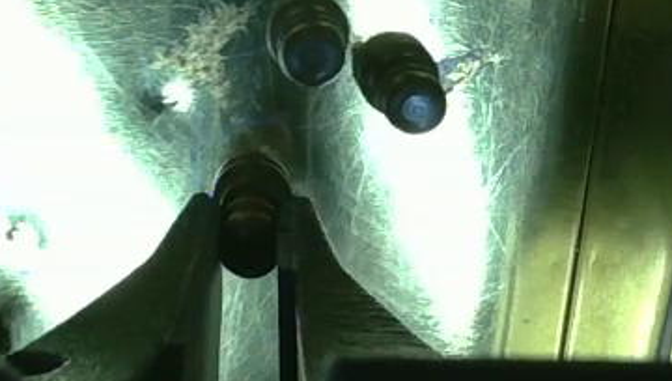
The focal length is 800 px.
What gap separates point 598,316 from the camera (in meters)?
0.170

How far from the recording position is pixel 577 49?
0.161 meters

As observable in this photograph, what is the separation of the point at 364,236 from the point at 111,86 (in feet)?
0.203

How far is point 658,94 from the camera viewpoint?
5.52 inches

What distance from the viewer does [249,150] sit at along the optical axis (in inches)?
6.51

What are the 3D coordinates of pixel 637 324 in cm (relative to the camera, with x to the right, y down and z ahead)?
(5.4, 2.3, 15.0)

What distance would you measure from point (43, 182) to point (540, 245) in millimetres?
106

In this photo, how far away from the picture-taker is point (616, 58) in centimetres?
15.8

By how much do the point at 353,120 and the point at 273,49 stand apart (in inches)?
1.11

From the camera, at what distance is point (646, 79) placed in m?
0.145

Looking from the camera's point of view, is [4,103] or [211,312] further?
[4,103]

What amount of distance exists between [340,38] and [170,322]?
0.209 ft

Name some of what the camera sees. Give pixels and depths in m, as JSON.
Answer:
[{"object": "tray", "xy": [661, 98], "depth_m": 0.139}]

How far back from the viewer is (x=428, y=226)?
17.5cm

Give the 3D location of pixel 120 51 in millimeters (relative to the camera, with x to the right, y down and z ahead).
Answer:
(-43, -28, 156)

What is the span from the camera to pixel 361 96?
0.163 m

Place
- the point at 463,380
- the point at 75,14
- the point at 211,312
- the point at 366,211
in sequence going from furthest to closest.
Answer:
the point at 366,211 → the point at 75,14 → the point at 211,312 → the point at 463,380

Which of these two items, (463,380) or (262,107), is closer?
(463,380)
